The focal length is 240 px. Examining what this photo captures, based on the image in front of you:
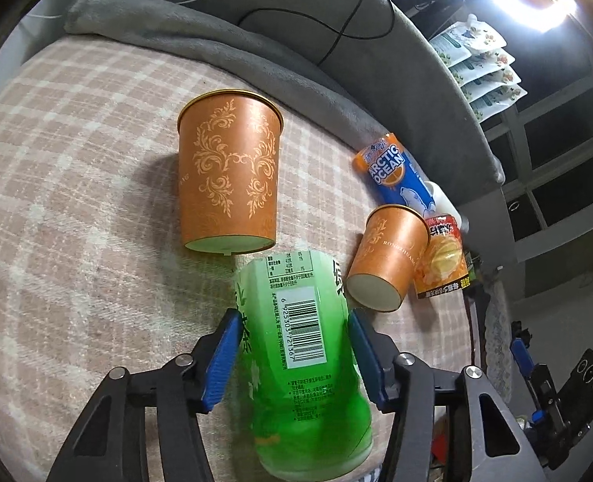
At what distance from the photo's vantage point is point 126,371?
0.060m

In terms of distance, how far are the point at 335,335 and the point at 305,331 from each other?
0.015 m

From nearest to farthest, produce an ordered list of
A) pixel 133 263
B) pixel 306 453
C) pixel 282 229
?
pixel 306 453 → pixel 133 263 → pixel 282 229

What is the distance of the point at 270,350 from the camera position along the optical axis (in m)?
0.096

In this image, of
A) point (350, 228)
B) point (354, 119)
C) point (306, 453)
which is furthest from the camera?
point (354, 119)

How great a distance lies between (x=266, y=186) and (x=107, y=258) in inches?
3.83

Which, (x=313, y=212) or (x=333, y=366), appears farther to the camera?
(x=313, y=212)

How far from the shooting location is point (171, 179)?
144 millimetres

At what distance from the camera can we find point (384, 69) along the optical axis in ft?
0.818

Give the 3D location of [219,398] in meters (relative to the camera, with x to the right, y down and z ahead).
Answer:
(-0.028, 0.057, 0.070)

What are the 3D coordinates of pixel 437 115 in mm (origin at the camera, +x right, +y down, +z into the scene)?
(226, -206, 301)

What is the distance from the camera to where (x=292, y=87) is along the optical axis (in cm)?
24.2

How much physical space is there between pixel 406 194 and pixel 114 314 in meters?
0.317

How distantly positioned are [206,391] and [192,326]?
66 mm

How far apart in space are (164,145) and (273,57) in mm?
180

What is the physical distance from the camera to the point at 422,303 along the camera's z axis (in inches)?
11.67

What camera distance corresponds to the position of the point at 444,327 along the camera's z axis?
0.324 metres

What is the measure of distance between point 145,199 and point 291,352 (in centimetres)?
12.3

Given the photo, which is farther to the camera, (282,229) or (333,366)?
(282,229)

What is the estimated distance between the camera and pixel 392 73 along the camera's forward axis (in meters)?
0.253

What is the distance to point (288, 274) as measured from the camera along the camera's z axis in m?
0.107

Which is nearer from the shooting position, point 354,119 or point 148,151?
point 148,151

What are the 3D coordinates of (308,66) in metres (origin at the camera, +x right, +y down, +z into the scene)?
(0.015, -0.220, 0.245)
